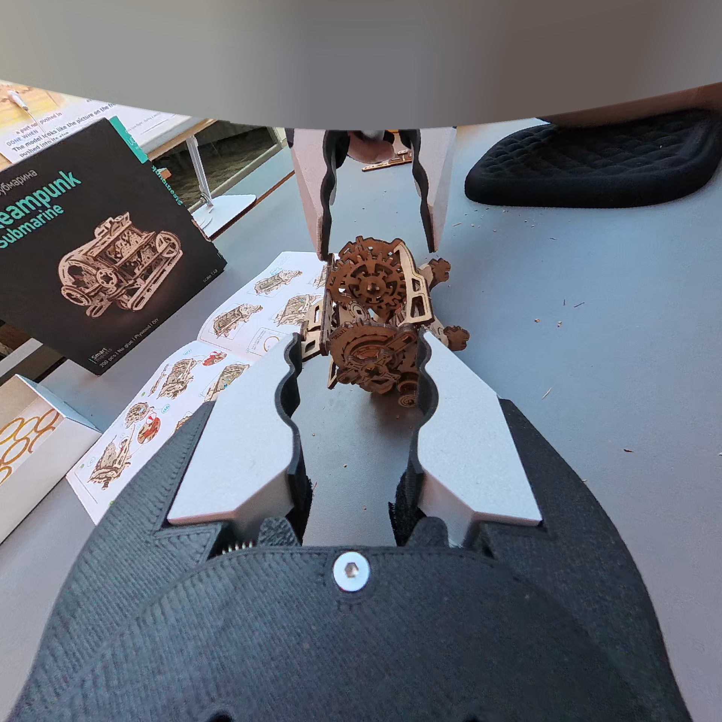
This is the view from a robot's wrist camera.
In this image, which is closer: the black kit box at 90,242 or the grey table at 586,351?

the grey table

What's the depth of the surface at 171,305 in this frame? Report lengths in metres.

The surface at 171,305 sits about 0.367 metres away.

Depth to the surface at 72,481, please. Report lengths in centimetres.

It's roughly 24.5 centimetres from the lens.

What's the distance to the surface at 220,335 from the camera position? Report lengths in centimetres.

Roughly 29.6 centimetres from the viewpoint.

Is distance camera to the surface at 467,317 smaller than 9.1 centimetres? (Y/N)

N

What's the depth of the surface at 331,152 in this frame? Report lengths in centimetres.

It's 18.6 centimetres away.

